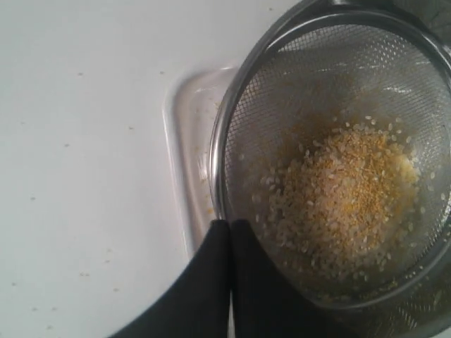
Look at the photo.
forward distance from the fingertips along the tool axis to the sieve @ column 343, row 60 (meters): 0.116
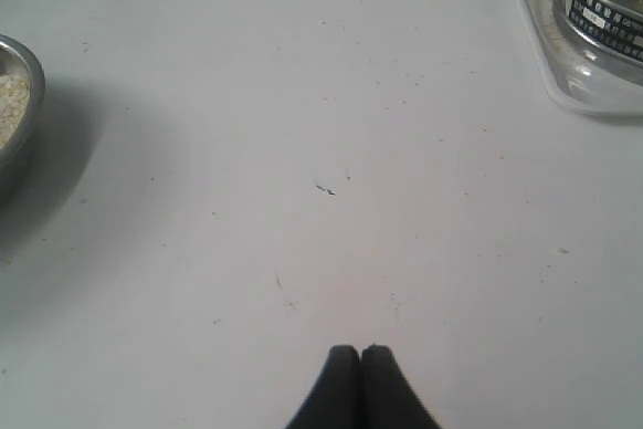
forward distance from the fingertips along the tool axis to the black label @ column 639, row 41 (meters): 0.268
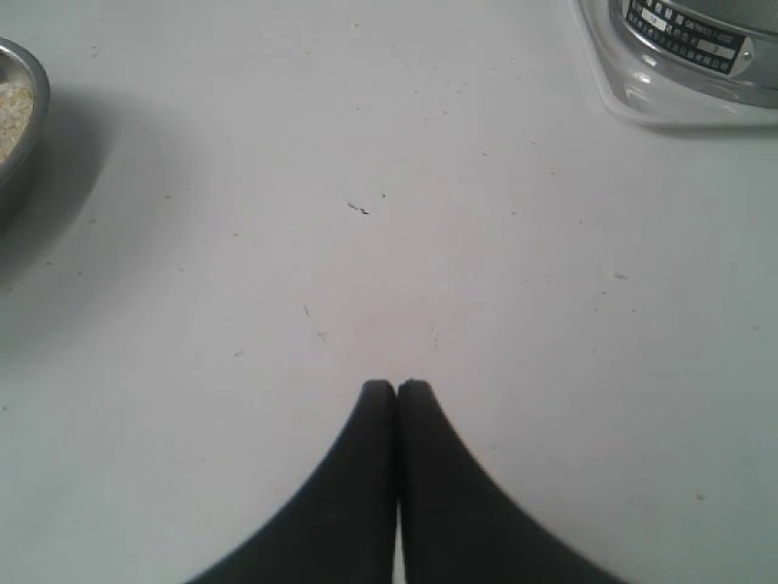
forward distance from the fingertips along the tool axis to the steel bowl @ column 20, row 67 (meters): 0.275
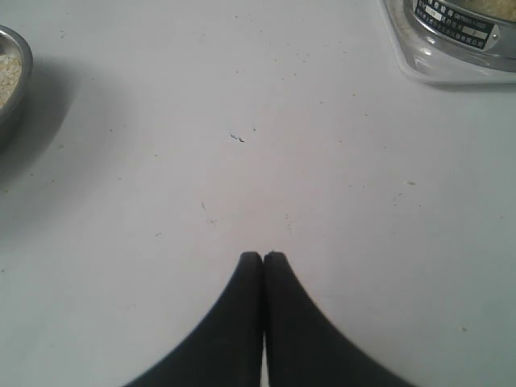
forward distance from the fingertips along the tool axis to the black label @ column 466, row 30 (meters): 0.269
